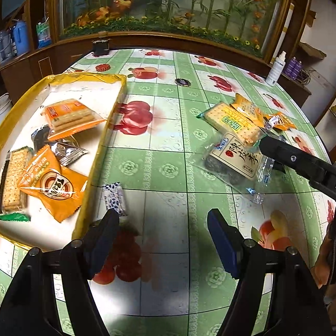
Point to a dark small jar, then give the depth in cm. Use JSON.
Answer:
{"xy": [100, 48], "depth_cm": 38.9}

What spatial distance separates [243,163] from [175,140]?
0.099m

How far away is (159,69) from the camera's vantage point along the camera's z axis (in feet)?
1.184

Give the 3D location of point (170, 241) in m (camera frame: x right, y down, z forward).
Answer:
(0.003, 0.072, 0.146)

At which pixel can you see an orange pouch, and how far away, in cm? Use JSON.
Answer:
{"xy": [51, 183], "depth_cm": 13.6}

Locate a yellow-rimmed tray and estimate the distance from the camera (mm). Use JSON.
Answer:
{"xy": [98, 152], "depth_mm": 151}

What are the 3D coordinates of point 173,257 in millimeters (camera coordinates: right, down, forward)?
(6, 87, 137)

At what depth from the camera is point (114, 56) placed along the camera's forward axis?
1.336ft

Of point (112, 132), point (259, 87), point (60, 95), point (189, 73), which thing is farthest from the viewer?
point (259, 87)

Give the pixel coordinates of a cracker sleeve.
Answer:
(12,178)

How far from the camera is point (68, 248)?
0.223 ft

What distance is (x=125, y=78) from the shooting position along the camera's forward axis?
237mm

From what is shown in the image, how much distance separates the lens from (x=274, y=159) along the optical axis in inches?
4.82

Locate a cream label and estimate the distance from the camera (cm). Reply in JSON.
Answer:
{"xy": [237, 160], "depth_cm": 17.0}

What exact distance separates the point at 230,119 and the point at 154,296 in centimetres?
25.3

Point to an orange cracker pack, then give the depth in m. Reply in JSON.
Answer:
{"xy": [69, 119], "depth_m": 0.154}

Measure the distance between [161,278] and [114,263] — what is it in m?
0.047

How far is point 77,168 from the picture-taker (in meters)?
0.172

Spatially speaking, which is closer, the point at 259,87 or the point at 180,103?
the point at 180,103

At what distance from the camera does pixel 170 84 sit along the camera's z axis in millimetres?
318

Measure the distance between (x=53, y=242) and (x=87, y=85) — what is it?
10.90 inches

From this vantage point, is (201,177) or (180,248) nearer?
(180,248)

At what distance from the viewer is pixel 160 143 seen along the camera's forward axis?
21.5 centimetres
